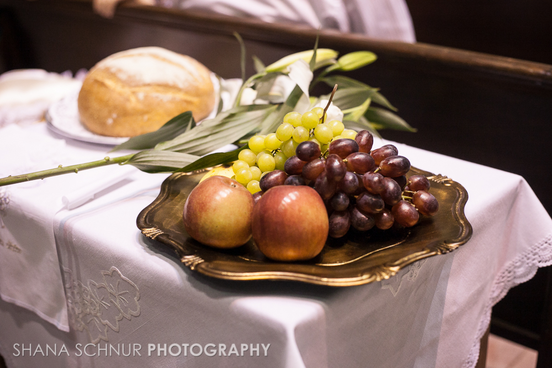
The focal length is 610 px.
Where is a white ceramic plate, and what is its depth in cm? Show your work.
Position in the image: (77, 131)
Opposite edges: (47, 126), (218, 101)
Apparent span = √((218 − 47)² + (126 − 101)²) = 173 px
Physical span ≈ 26.8 cm
Distance from the camera = focal length × physical span / apparent span = 610 × 26.8 / 173 = 94.5 cm
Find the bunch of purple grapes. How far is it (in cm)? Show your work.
Position in the image: (357, 183)
Opposite edges: (266, 173), (437, 204)
Apparent span = √((437 − 266)² + (204 − 173)²) = 174 px
Physical span ≈ 16.7 cm
Distance from the camera = focal length × physical span / apparent span = 610 × 16.7 / 174 = 58.5 cm
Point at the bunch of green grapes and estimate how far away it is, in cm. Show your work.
Position in the image: (286, 144)
Opposite edges: (234, 173), (339, 120)
Apparent span = √((339 − 234)² + (173 − 120)²) = 118 px
Physical span ≈ 12.4 cm
Distance from the camera = focal length × physical span / apparent span = 610 × 12.4 / 118 = 64.1 cm
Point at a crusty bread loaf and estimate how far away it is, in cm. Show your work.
Position in the image: (143, 92)
Opposite edges: (78, 104), (210, 79)
Apparent span = √((210 − 78)² + (104 − 79)²) = 134 px
Physical span ≈ 20.4 cm
Distance from the camera = focal length × physical span / apparent span = 610 × 20.4 / 134 = 92.9 cm
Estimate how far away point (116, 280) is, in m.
0.629
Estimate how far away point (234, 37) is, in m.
1.320
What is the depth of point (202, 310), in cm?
56.1
